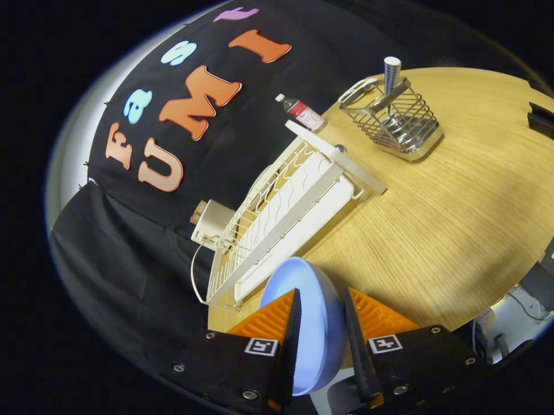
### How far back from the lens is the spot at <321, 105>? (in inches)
About 26 inches.

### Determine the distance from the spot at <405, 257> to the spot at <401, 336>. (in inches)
About 5 inches.

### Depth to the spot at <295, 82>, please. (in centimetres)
About 61 centimetres.

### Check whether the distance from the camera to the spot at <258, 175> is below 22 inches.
No.

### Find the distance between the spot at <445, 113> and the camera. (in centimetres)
About 18 centimetres.

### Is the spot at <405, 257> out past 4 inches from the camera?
Yes.

